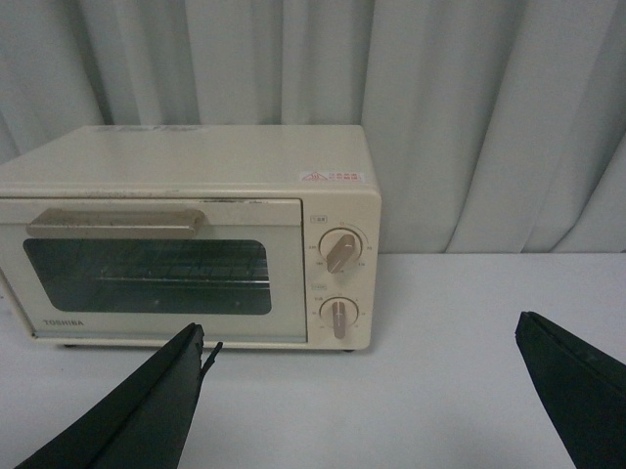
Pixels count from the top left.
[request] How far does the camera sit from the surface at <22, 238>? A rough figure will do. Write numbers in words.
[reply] thirty-five centimetres
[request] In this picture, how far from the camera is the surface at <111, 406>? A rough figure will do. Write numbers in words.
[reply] seven centimetres
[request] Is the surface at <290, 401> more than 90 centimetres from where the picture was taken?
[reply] no
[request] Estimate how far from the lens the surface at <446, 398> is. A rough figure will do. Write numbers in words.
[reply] thirty-nine centimetres
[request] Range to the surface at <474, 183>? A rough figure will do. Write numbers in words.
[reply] fifty-two centimetres
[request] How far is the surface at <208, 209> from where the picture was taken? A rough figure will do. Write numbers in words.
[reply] thirty-one centimetres
